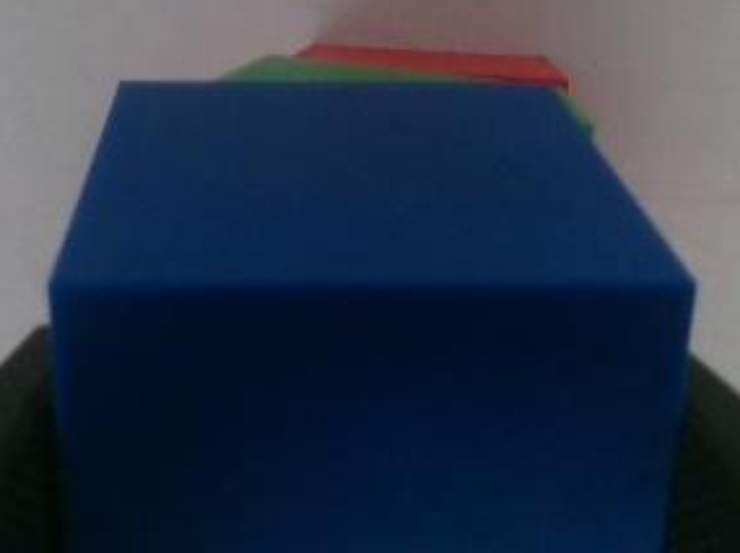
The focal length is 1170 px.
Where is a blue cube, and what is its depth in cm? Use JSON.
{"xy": [375, 286], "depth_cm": 9.6}
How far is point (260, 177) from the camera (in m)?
0.118
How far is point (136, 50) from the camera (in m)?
0.243
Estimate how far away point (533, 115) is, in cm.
13.7
